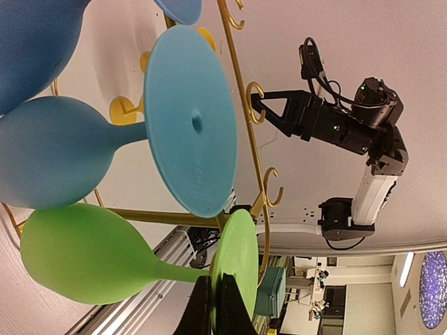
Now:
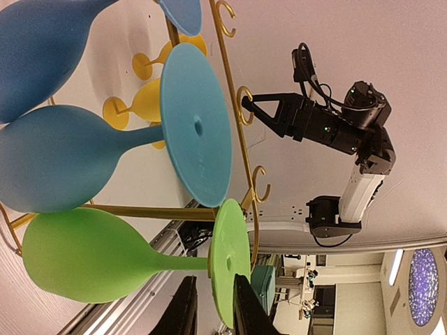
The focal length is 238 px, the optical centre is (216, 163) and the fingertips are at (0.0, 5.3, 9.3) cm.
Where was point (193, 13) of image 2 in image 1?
[191, 2]
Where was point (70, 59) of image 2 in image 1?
[61, 51]
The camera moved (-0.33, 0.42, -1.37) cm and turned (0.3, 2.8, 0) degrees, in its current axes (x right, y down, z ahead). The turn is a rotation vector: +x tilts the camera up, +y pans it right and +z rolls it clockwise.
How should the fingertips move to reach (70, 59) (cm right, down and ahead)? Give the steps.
Match in image 1: (61, 51)
Lens distortion: too large to triangulate
Estimated depth ≈ 11.6 cm
Right of the camera ≈ -8.9 cm
Down from the camera ≈ -6.3 cm
From the fingertips = (right, down, depth) - fingertips = (-8.9, -6.3, 11.6) - (0.0, 5.3, 9.3) = (-8.9, -11.6, 2.3) cm
Would closing now pinch that exact spot? no
